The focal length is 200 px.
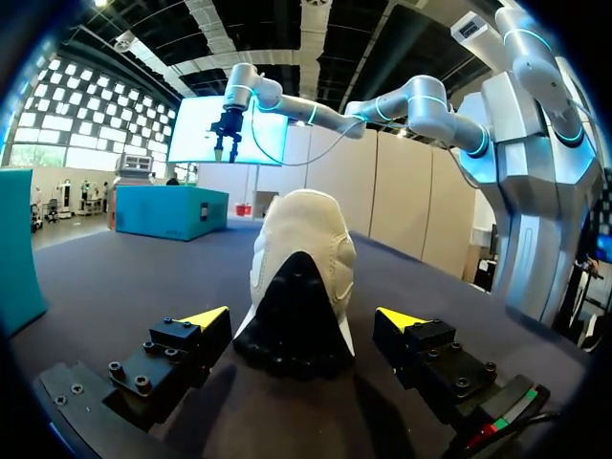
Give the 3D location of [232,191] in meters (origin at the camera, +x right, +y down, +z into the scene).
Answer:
(-0.935, -0.550, 2.487)

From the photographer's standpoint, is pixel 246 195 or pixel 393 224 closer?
pixel 393 224

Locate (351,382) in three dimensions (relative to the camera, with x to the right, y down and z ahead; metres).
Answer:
(0.033, 0.103, 0.111)

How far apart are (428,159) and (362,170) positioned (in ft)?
3.091

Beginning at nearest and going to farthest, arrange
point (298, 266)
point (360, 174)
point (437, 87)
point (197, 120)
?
point (298, 266), point (437, 87), point (197, 120), point (360, 174)

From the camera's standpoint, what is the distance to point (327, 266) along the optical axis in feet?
0.391

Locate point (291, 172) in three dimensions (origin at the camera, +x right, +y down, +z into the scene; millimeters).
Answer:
(-157, -717, 2290)

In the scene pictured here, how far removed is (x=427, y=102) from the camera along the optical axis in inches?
15.02

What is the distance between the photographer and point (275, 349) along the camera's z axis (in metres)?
0.117

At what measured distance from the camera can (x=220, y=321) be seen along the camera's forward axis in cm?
9.9

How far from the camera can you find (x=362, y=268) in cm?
40.6

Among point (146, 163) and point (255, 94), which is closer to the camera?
point (255, 94)

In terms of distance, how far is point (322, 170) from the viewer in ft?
7.381

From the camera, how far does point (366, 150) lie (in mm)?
2161

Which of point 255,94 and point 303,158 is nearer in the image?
point 255,94

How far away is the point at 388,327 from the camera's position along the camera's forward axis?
9.3cm

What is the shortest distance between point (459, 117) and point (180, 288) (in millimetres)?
760

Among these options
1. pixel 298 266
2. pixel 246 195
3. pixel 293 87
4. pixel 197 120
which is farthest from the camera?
pixel 293 87

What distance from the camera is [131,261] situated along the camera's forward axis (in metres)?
0.251

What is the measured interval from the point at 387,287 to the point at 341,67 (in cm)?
571.0

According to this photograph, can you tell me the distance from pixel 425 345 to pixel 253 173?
2599mm

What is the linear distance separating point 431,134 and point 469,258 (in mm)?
2689

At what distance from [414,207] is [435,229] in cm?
44.6
